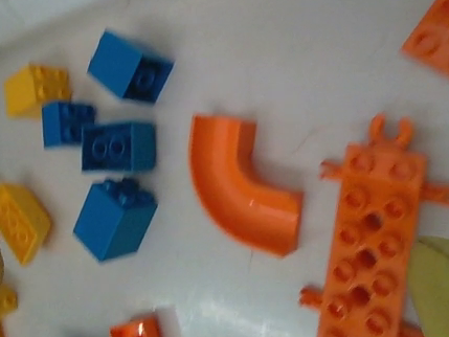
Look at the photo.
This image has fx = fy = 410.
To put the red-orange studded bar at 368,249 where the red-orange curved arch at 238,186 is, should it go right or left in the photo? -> left
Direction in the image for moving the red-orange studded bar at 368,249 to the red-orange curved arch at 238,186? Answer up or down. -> up
